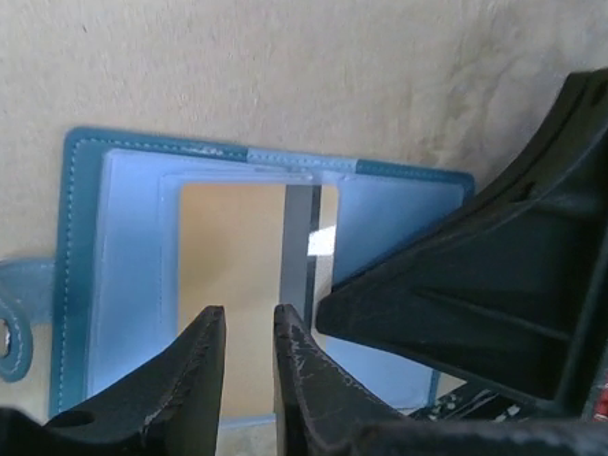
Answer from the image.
Q: what depth is point column 584, row 41 at
A: Around 9.4 inches.
Q: If you stretched a string from point column 584, row 41 straight to the tan card @ column 230, row 238, how long would it be?
A: It comes to 7.1 inches.
Q: Depth order question: does point column 107, row 19 come after the tan card @ column 230, row 238 going away from the camera? Answer yes or no.
A: no
